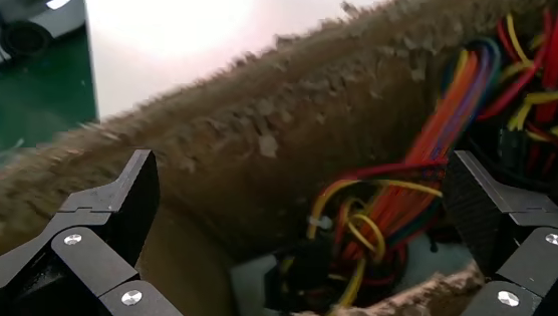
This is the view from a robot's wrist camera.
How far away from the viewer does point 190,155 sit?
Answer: 18.8 centimetres
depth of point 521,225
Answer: 10.5 centimetres
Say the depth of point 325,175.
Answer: 22.5 centimetres
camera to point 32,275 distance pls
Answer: 9.4 centimetres
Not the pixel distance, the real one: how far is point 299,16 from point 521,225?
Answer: 50.4 centimetres
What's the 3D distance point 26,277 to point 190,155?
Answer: 10.0 centimetres
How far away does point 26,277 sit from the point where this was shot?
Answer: 9.2 centimetres
